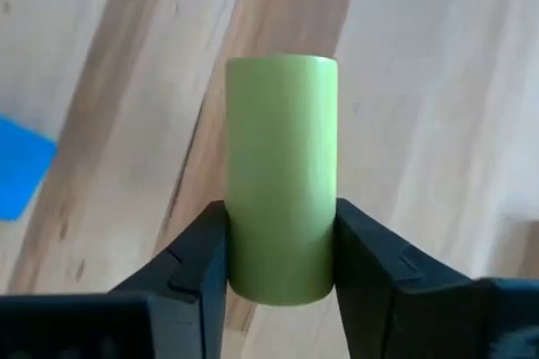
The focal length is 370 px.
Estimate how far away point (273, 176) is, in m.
0.09
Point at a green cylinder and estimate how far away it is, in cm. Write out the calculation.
Position in the image: (282, 85)
Edge pixels: (279, 304), (282, 55)
Size in the image = √((282 - 279)² + (304 - 55)²) = 249 px
Real size ≈ 6.0 cm
Depth = focal length · real size / size in the image = 370 · 6.0 / 249 = 8.9 cm
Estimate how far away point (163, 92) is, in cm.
13.6
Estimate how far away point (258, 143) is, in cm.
8.8
